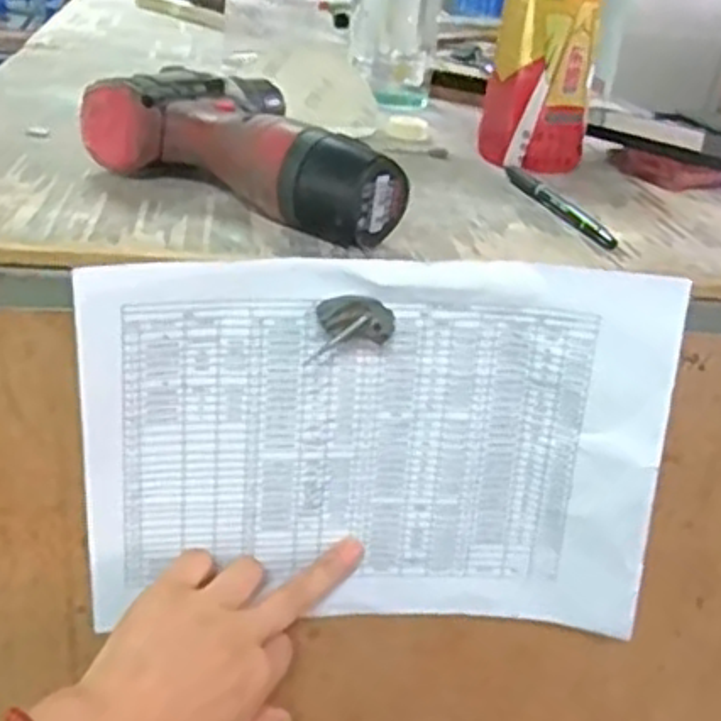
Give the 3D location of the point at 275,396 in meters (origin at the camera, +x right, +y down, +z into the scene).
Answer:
(-0.043, 0.018, 0.478)

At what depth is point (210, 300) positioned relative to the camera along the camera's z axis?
0.45 m

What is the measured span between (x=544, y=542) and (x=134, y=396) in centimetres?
23.7

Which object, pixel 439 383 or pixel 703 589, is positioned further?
pixel 703 589

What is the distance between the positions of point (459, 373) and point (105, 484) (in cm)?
18.7

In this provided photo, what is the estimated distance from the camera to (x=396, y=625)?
1.820ft

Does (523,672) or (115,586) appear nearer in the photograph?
(115,586)

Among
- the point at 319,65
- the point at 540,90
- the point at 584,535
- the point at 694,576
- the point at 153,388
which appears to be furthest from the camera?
the point at 319,65

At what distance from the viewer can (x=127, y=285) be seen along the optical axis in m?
0.43

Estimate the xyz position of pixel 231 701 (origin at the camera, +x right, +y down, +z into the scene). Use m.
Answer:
(-0.060, 0.159, 0.452)

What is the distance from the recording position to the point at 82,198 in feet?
1.62

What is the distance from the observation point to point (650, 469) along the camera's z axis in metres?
0.49

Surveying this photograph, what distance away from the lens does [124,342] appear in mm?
446

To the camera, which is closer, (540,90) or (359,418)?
(359,418)

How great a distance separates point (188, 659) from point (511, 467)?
19.2 centimetres

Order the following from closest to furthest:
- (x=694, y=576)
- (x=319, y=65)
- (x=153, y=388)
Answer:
(x=153, y=388) < (x=694, y=576) < (x=319, y=65)

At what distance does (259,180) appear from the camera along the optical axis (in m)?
0.48

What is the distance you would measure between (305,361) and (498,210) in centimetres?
17.4

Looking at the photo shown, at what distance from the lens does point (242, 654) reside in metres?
0.46

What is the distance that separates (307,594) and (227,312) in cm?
15.5

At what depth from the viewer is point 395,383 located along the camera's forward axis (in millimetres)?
485

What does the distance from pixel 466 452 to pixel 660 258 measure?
15.2 cm

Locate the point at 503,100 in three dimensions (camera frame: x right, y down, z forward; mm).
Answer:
(100, -181, 653)
